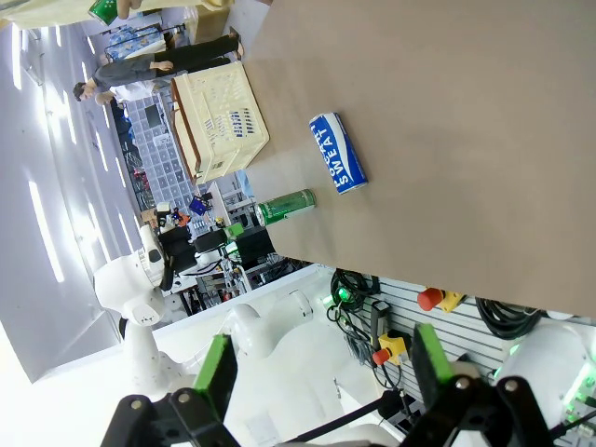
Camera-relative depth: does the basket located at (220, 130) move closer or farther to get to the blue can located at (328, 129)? closer
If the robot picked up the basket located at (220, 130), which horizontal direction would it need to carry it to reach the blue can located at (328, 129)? right
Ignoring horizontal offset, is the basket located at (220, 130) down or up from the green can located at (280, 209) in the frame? up
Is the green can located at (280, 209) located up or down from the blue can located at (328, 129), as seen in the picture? down
